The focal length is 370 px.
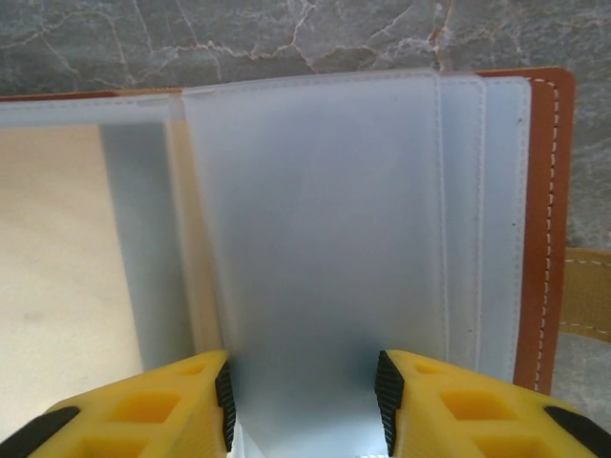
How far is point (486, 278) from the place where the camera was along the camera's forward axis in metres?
0.09

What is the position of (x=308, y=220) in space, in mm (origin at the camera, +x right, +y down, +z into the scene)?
(0, -1, 83)

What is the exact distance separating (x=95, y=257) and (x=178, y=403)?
0.140 feet

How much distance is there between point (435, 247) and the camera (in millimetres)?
85

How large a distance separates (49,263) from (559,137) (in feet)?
0.40

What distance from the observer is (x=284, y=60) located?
0.09m

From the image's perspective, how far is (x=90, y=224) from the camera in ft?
0.28

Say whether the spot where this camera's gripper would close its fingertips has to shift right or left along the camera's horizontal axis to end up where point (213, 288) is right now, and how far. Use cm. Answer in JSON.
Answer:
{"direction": "left", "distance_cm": 2.3}

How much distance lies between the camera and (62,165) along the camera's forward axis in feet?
0.27

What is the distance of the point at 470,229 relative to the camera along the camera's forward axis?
0.278 ft

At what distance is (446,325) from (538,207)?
0.114 ft

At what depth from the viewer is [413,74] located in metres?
0.08

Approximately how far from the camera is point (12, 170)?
0.08m

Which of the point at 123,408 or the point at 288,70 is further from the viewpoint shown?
the point at 288,70

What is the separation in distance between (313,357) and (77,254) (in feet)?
0.20

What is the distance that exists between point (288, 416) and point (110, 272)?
0.06 m

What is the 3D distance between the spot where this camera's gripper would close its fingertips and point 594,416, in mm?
77

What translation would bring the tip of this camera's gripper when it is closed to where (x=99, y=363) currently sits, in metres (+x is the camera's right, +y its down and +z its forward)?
(-0.054, 0.000, 0.001)

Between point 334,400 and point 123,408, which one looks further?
point 334,400

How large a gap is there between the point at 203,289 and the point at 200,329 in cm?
1.1

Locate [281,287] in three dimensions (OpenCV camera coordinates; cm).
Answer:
(-0.7, 1.4, 8.7)

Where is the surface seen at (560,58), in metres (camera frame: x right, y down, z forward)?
(0.056, -0.037, 0.083)

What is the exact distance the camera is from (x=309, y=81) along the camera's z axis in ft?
0.25
